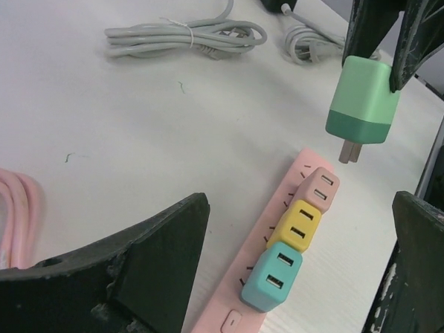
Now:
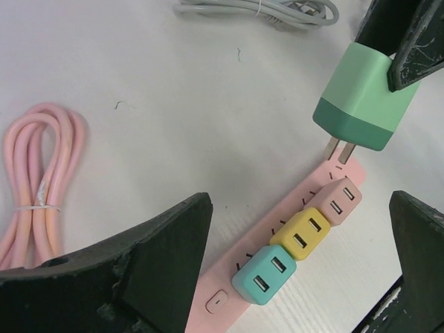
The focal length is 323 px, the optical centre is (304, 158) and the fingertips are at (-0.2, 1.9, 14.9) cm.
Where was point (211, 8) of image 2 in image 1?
[145, 47]
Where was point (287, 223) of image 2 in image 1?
[278, 223]
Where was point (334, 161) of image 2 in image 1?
[301, 162]
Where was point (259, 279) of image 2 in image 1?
[272, 278]
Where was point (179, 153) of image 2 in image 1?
[146, 192]
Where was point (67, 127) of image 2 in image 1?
[18, 187]
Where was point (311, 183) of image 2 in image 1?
[288, 185]
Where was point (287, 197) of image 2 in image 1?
[269, 204]
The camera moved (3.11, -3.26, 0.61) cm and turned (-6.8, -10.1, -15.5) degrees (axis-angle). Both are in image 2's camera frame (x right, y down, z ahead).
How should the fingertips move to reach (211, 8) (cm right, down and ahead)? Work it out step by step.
Same point in image 1: (145, 47)
Lens distortion: small
With the camera's turn undone = (145, 47) rotated by (6.8, 10.1, 15.5) degrees = (243, -21)
Disparity in x = 243 − 211 = 32 px
Pixels from centre = 243 − 304 = -61 px
Depth = (focal length × move right − pixels from centre × move ahead) ÷ disparity = (323 × 3.11 − (-61) × 0.61) ÷ 32 = (1004.53 − (-37.21)) ÷ 32 = 1041.74 ÷ 32 = 32.6 cm
Right of the camera ≈ -9.5 cm
Down from the camera ≈ -15.3 cm
From the fingertips = (right, down, depth) − fingertips = (-9.5, -15.3, 32.6) − (-0.2, 1.9, 14.9) = (-9.3, -17.2, 17.7) cm
Would closing now pinch that exact spot? no
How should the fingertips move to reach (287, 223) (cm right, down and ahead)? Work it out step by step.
Same point in image 1: (278, 223)
Lens distortion: small
With the camera's turn undone = (278, 223) rotated by (6.8, 10.1, 15.5) degrees = (323, 183)
Disparity in y = 183 − 223 = -40 px
Pixels from centre = 183 − 158 = 25 px
Depth = (focal length × move down − pixels from centre × move ahead) ÷ disparity = (323 × (-3.26) − 25 × 0.61) ÷ (-40) = (-1052.98 − 15.25) ÷ (-40) = -1068.23 ÷ (-40) = 26.7 cm
Right of the camera = (x − centre x) × depth ÷ focal length = (287 − 304) × 26.7 ÷ 323 = -1.4 cm
Down from the camera = (y − centre y) × depth ÷ focal length = (223 − 158) × 26.7 ÷ 323 = 5.4 cm
From the fingertips = (right, down, depth) − fingertips = (-1.4, 5.4, 26.7) − (-0.2, 1.9, 14.9) = (-1.2, 3.5, 11.8) cm
Would closing now pinch that exact spot? no
